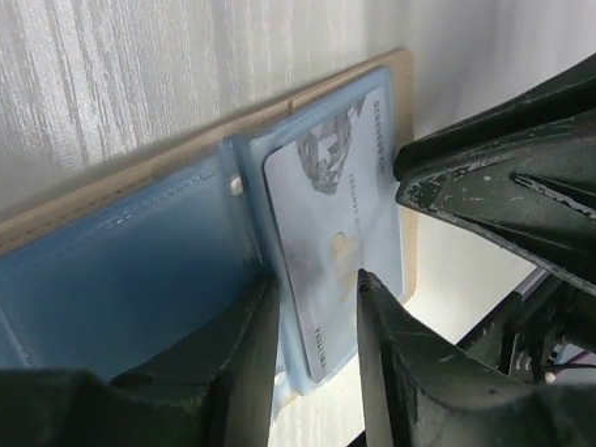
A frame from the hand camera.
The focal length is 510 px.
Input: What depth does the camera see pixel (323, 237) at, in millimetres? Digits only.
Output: 160
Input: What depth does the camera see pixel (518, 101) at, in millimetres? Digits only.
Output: 159
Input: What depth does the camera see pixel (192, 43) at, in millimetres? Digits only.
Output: 114
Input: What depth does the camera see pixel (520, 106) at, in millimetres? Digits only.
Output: 156
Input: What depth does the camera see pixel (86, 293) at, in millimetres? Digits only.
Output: 110
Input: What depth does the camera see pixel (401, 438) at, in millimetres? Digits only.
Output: 73
